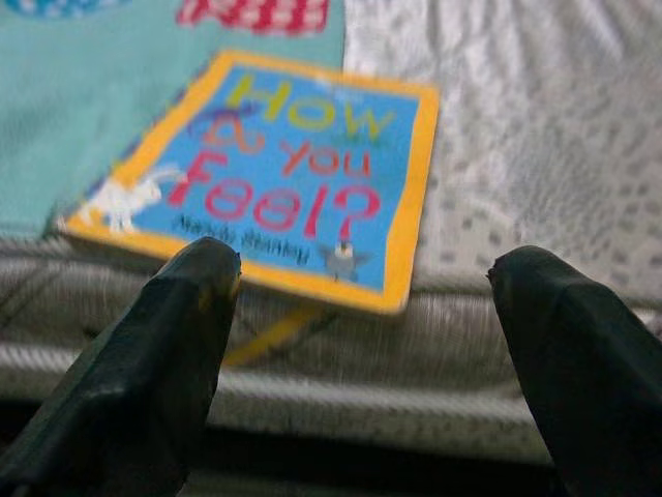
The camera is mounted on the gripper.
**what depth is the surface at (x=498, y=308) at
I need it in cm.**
Roughly 10.0 centimetres.

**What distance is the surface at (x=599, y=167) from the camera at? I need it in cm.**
Roughly 25.9 centimetres.

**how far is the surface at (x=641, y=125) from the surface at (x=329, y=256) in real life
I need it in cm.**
Roughly 23.8 centimetres.

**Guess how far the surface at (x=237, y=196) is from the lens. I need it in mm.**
Roughly 236 millimetres.

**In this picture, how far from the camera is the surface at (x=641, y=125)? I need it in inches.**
Roughly 11.1 inches.

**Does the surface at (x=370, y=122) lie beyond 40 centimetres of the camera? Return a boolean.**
False

